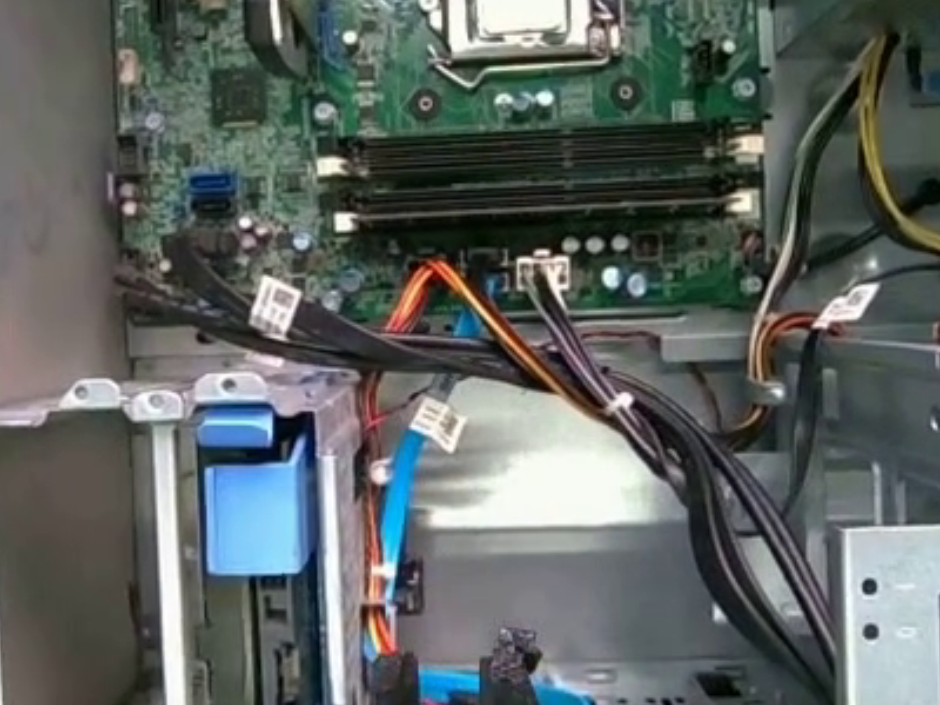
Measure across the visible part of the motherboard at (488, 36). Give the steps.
Actual size ≈ 24.5 cm
Edge pixels: (116, 36), (757, 36)
Size in the image = 757 - 116 = 641 px
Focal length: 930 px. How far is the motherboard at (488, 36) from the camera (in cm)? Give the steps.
Distance from the camera = focal length · actual size / size in the image = 930 · 24.5 / 641 = 35.5 cm
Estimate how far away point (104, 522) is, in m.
0.342
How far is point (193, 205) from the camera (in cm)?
35.4
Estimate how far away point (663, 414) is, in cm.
29.5
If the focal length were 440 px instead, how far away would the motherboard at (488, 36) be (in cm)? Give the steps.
Distance from the camera = focal length · actual size / size in the image = 440 · 24.5 / 641 = 16.8 cm
